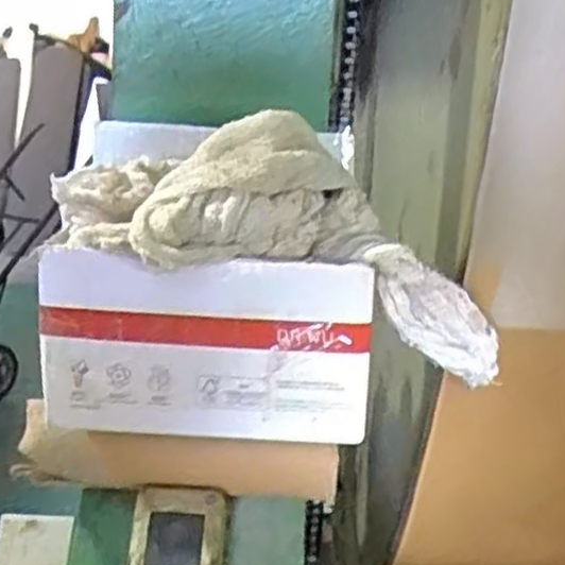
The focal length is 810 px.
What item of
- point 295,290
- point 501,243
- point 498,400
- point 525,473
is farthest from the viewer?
point 525,473

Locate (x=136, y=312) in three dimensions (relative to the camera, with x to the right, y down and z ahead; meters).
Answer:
(-0.065, 0.013, 0.359)

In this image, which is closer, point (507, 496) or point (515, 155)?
point (515, 155)

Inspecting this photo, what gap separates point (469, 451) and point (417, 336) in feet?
0.516

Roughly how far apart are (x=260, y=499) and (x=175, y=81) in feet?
0.746

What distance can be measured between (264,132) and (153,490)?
0.181 metres

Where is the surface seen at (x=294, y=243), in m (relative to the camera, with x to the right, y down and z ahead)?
(0.005, -0.017, 0.359)

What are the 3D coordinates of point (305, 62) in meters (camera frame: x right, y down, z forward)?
(0.012, -0.117, 0.425)

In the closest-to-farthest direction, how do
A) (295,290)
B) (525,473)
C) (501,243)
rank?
(295,290) < (501,243) < (525,473)

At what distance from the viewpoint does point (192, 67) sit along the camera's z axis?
43.4 cm

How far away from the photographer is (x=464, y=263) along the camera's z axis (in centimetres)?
41.0

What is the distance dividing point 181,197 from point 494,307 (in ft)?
0.573

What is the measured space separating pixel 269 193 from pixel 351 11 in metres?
0.709

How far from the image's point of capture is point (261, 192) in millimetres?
351

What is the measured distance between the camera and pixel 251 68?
433 millimetres

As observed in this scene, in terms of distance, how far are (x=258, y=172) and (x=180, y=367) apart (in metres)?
0.095

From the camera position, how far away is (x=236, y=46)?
0.431 metres

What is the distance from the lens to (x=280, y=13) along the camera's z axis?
0.422 m

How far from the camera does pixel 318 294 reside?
35.7 centimetres

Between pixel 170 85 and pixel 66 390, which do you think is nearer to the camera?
pixel 66 390

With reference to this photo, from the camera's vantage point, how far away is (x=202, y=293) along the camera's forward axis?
1.167 ft

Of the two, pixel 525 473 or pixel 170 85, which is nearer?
pixel 170 85

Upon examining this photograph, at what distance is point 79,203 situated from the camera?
39.8cm
